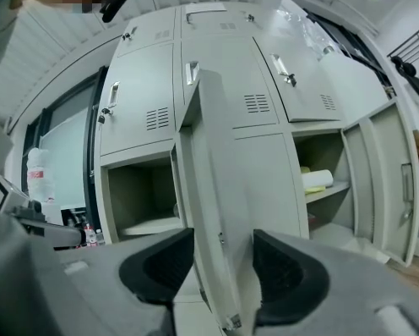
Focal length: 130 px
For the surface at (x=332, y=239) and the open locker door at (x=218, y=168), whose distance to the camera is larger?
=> surface at (x=332, y=239)
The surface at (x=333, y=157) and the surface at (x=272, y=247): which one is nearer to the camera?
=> surface at (x=272, y=247)
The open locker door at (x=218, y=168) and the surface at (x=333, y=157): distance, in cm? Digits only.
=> 61.8
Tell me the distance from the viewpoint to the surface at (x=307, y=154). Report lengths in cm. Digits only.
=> 57.7
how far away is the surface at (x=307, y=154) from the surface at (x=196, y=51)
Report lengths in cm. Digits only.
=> 72.1
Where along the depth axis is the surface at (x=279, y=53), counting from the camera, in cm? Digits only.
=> 34.7
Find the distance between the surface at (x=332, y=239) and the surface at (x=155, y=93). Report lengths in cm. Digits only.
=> 84.3
